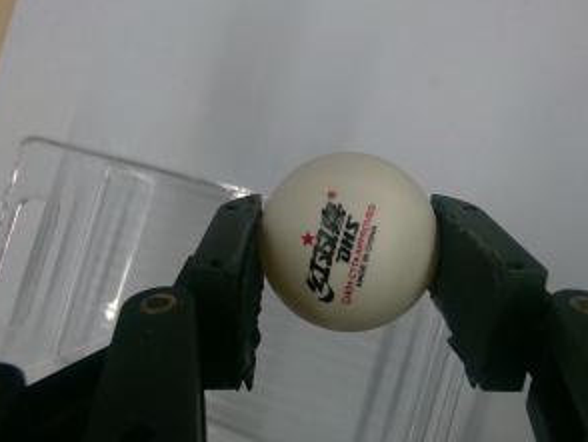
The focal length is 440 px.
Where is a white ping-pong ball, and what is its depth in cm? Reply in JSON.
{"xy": [347, 223], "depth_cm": 7.4}
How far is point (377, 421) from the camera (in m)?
0.273
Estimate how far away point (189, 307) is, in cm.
6.3
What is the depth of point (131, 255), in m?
0.315
